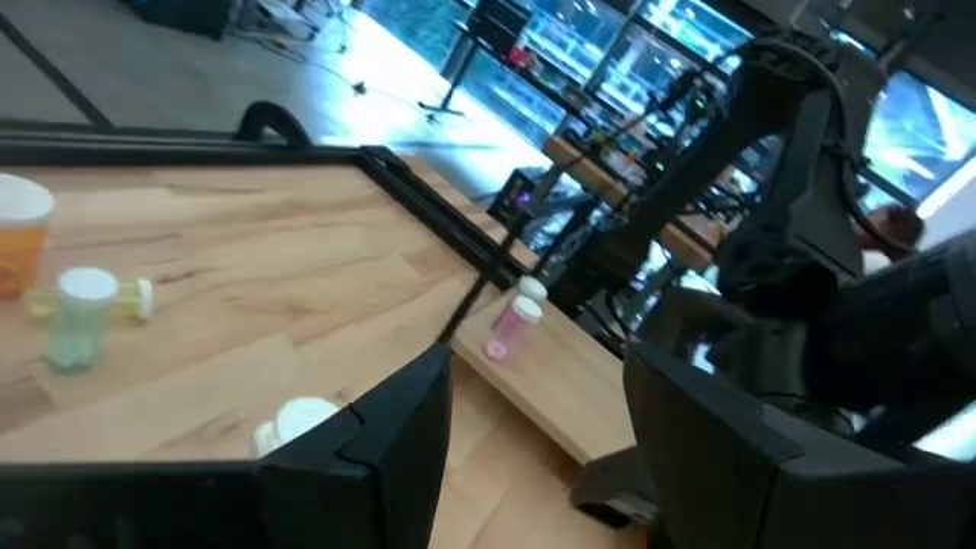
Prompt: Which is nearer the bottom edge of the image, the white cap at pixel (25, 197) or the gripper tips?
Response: the gripper tips

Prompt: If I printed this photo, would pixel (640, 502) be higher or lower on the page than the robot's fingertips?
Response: lower

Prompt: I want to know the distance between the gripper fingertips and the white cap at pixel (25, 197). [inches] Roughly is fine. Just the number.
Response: 13

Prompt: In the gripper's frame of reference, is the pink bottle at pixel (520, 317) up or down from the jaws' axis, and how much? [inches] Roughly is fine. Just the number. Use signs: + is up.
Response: -5

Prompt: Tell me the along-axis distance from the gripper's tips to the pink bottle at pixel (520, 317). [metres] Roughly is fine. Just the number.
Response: 0.29

